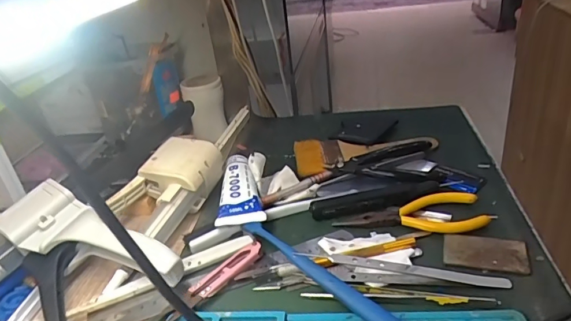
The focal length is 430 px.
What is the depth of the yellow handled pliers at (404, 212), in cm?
38.8
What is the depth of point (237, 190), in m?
0.426
